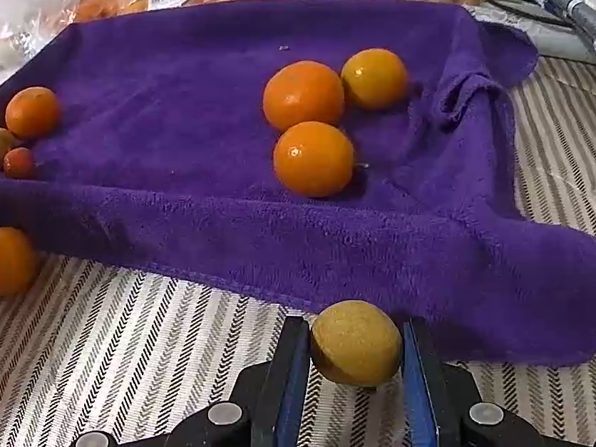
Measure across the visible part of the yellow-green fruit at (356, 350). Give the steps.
Real size: about 2.2 cm
Edge pixels: (356, 301), (356, 386)
Apparent size = 386 - 301 = 85 px
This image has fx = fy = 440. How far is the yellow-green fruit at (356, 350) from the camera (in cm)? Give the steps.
Distance from the camera = focal length * real size / apparent size = 440 * 2.2 / 85 = 11.4 cm
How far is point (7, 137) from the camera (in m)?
0.216
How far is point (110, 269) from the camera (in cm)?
16.8
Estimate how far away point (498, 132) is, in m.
0.171
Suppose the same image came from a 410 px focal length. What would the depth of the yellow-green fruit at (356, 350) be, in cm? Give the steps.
Distance from the camera = focal length * real size / apparent size = 410 * 2.2 / 85 = 10.6 cm
